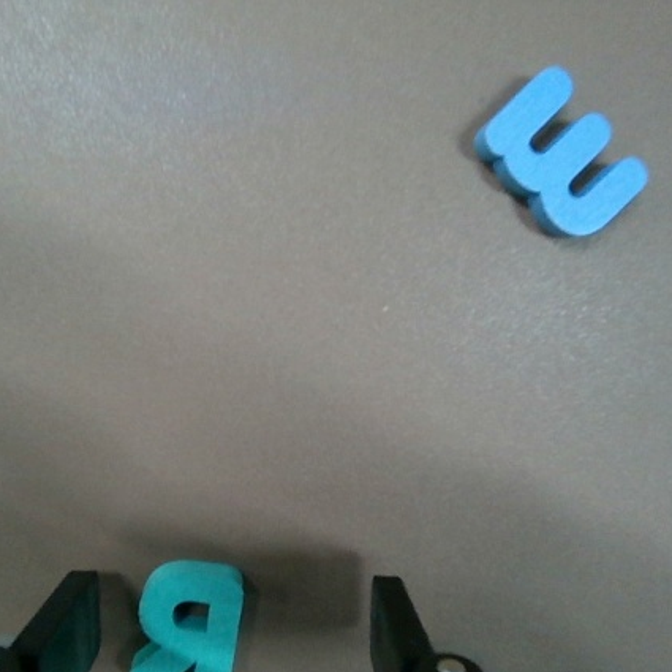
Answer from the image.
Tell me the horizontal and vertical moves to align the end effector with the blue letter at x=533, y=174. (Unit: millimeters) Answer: 70 to the right and 113 up
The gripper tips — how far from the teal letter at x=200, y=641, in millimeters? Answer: 16
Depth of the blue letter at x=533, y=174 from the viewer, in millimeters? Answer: 141
